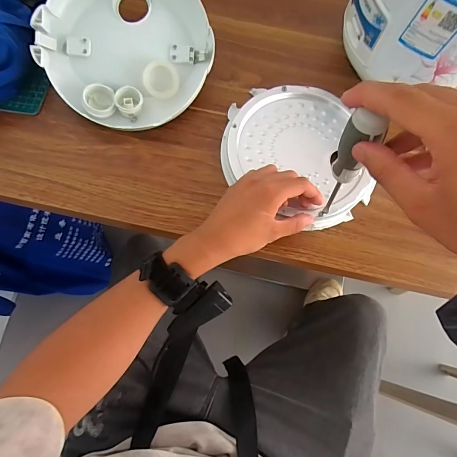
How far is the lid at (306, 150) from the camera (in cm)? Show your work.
Edges: (225, 180), (374, 180)
Real size ≈ 19.0 cm
Size in the image = 374 − 225 = 149 px
Focal length ≈ 330 px
Distance = focal length × real size ÷ size in the image = 330 × 19.0 ÷ 149 = 42.1 cm
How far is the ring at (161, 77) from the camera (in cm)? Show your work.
Edges: (161, 60), (161, 99)
Real size ≈ 5.0 cm
Size in the image = 99 − 60 = 39 px
Distance = focal length × real size ÷ size in the image = 330 × 5.0 ÷ 39 = 42.3 cm
